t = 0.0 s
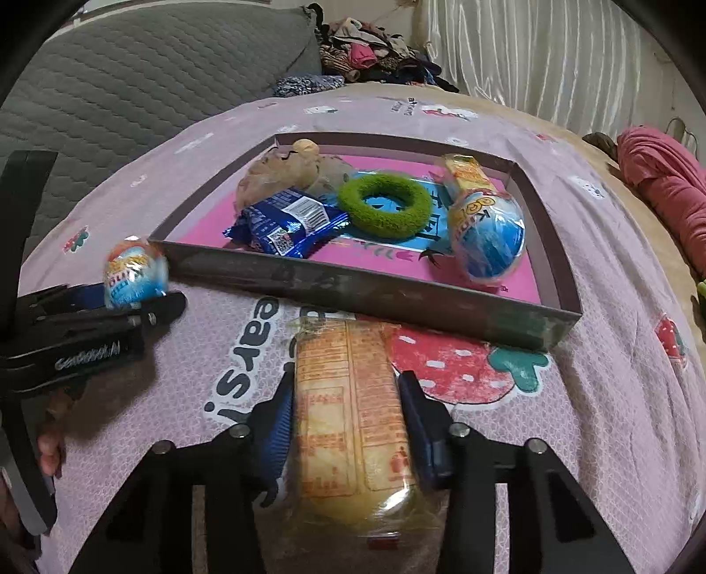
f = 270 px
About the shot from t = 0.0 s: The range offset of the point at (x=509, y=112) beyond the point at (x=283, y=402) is 64.2 centimeters.
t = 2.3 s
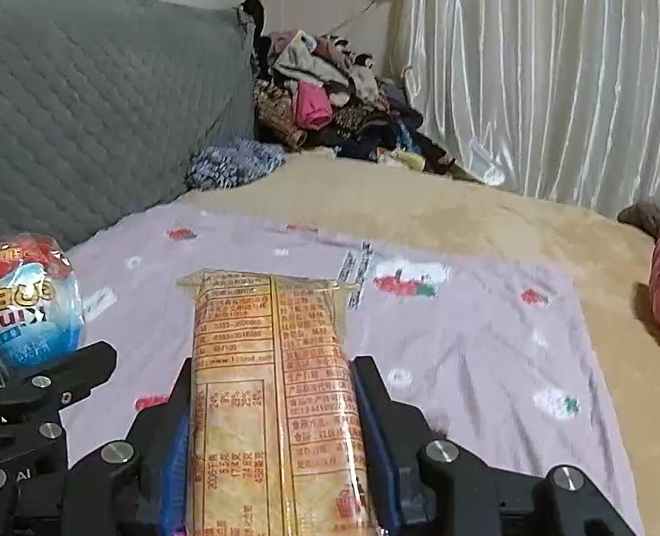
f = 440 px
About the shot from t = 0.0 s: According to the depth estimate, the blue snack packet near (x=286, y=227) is 16.6 centimeters from the camera.
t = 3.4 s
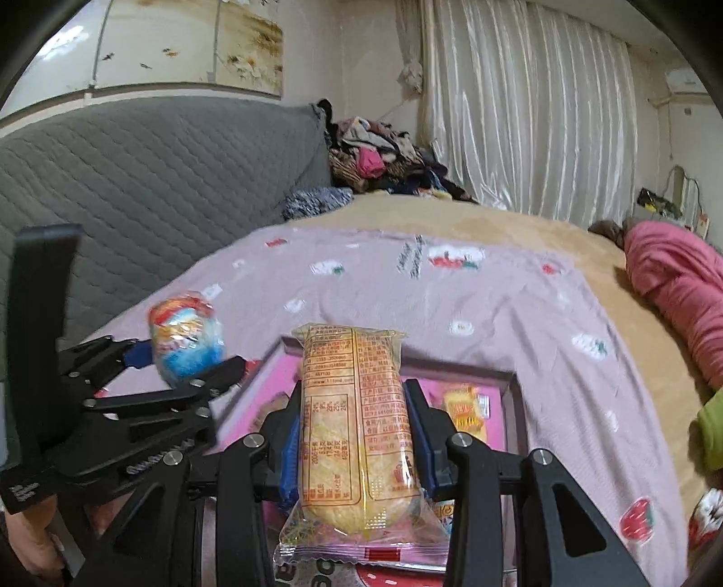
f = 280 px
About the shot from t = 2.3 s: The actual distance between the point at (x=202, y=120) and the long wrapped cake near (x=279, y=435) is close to 141.8 centimeters.
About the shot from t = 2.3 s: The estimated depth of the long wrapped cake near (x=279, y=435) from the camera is 8.7 centimeters.
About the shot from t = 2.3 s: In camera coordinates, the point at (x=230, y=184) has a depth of 127.4 centimeters.
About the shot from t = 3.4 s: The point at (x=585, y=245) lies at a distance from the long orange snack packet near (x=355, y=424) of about 121.9 centimeters.
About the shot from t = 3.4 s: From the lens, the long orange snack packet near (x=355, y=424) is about 8.8 centimeters away.
